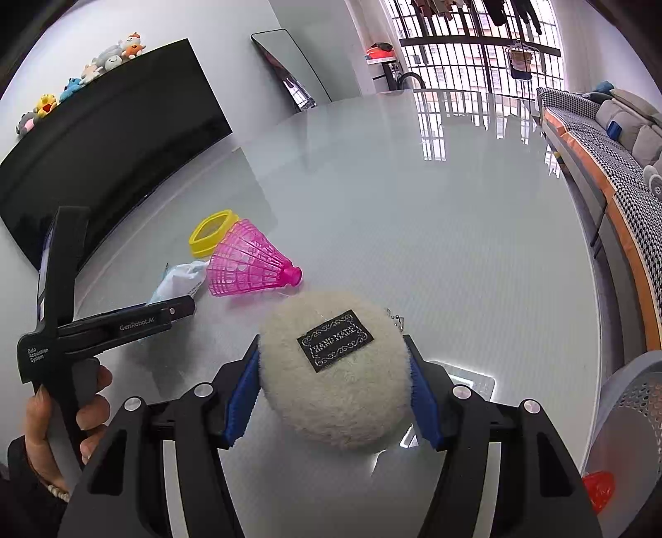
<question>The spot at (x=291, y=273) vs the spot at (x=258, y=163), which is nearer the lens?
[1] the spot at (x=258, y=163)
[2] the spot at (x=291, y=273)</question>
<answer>[2] the spot at (x=291, y=273)</answer>
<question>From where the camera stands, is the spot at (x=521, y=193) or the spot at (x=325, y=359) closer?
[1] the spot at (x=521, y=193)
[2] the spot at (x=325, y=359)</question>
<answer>[2] the spot at (x=325, y=359)</answer>
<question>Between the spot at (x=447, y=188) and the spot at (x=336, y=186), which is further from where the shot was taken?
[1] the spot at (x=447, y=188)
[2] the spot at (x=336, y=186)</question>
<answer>[2] the spot at (x=336, y=186)</answer>
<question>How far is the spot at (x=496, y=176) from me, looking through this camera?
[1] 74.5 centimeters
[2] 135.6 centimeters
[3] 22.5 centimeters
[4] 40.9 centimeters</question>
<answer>[3] 22.5 centimeters</answer>
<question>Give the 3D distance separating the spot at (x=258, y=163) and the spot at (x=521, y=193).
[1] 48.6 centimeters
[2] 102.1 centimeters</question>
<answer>[1] 48.6 centimeters</answer>
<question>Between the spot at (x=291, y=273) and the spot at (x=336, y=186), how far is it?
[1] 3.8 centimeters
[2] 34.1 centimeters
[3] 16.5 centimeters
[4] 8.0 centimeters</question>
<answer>[3] 16.5 centimeters</answer>
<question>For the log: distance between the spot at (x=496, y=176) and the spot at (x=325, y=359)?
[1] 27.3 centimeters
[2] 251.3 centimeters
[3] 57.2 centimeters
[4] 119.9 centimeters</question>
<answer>[1] 27.3 centimeters</answer>
